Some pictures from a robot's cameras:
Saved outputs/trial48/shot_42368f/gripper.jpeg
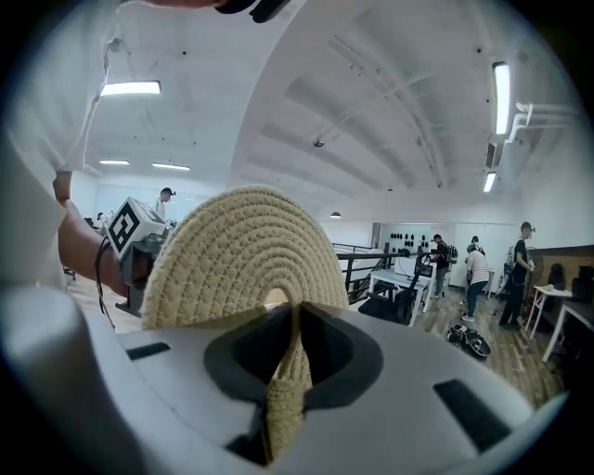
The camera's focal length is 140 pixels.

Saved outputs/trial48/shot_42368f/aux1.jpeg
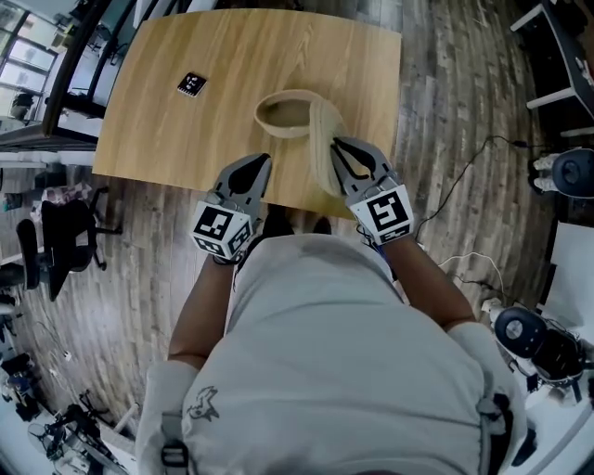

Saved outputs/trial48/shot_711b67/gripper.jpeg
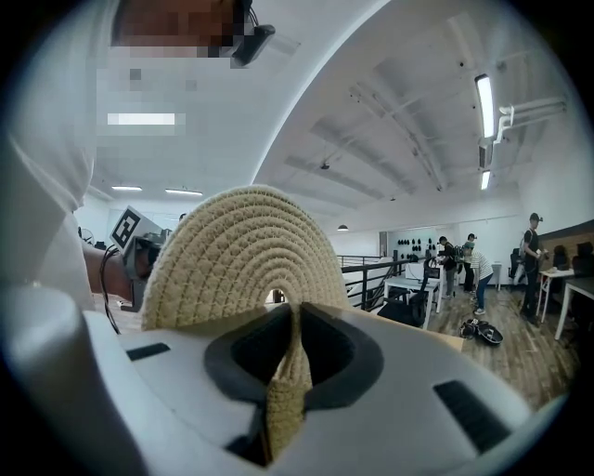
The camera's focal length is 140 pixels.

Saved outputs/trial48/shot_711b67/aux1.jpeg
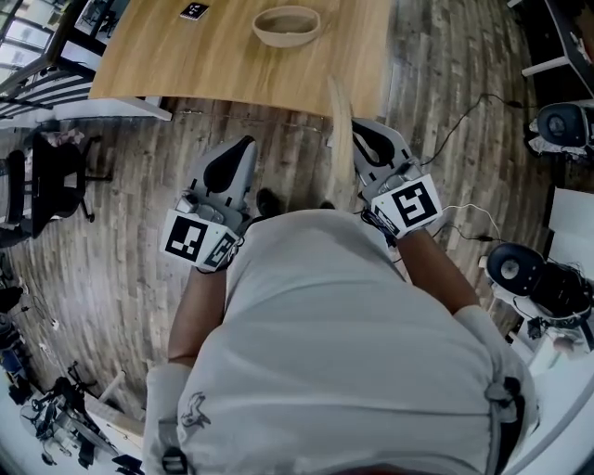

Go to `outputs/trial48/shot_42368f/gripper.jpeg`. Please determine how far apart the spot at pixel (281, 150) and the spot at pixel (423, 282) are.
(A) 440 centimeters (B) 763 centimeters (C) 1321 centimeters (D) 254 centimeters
(A) 440 centimeters
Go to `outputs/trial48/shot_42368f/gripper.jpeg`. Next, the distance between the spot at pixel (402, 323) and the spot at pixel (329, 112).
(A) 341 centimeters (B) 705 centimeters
(A) 341 centimeters
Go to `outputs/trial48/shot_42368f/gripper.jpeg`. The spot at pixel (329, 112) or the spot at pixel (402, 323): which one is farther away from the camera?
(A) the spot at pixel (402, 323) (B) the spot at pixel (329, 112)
(B) the spot at pixel (329, 112)
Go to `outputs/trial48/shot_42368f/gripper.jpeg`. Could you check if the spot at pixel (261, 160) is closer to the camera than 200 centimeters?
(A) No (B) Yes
(A) No
